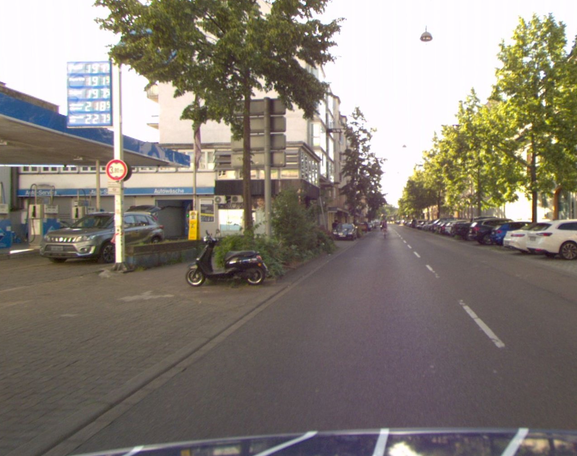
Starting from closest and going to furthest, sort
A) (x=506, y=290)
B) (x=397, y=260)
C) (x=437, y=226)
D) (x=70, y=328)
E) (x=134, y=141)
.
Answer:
(x=70, y=328)
(x=506, y=290)
(x=397, y=260)
(x=134, y=141)
(x=437, y=226)

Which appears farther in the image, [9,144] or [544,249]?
[9,144]

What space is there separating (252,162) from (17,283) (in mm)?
6551

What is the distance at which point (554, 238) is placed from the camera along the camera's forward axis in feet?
42.3

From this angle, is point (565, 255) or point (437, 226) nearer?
point (565, 255)

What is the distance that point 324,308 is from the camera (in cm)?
795

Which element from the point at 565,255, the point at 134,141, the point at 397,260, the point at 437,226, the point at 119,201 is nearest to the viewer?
the point at 565,255

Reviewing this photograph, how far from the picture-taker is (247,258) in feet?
32.0

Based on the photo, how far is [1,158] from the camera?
20260 millimetres

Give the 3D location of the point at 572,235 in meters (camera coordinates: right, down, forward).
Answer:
(10.14, 0.29, 12.76)

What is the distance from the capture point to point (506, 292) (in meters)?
8.41

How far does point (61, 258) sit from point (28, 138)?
14.8ft

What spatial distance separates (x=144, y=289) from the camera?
10.8m

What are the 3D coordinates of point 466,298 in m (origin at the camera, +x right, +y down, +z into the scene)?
(3.73, 1.48, 7.96)

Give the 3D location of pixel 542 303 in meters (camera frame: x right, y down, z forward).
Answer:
(4.97, 1.49, 7.13)

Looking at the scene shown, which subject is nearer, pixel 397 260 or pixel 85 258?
pixel 85 258

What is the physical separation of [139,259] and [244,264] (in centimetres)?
502

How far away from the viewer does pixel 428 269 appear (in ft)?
41.6

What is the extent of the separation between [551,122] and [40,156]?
24397mm

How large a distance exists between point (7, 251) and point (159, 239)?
14.8 feet

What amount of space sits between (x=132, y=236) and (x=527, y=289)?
41.2 feet

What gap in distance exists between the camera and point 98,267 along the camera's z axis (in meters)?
14.5

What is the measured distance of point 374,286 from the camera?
10024 mm
